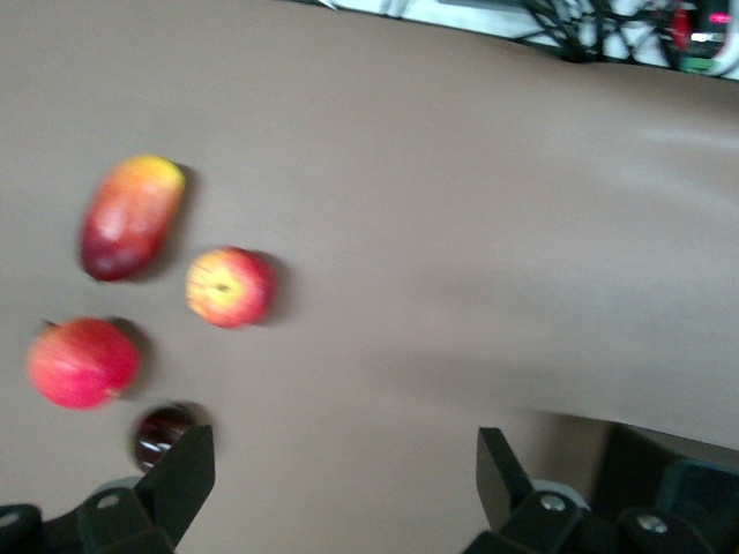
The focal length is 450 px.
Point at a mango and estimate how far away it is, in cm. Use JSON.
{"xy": [131, 218], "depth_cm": 37.3}
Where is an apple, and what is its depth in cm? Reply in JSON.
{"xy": [232, 287], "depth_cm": 36.2}
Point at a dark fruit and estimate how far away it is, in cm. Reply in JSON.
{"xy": [163, 431], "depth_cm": 38.5}
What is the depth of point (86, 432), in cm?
43.2
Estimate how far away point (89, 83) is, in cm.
41.5
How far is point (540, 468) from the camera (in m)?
0.43
